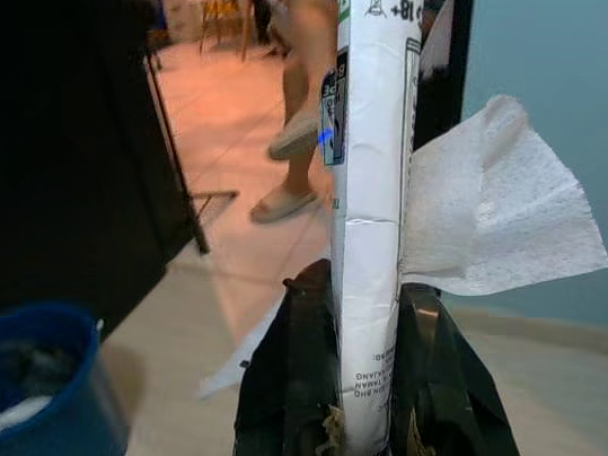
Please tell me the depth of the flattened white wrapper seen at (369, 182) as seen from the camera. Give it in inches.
roughly 2.7 inches

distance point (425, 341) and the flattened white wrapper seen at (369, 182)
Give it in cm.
roughly 2.5 centimetres

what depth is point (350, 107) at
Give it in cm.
roughly 6.6 centimetres

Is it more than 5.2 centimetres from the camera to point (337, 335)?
yes

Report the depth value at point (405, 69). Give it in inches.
roughly 2.6 inches

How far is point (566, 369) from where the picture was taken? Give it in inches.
roughly 37.4 inches

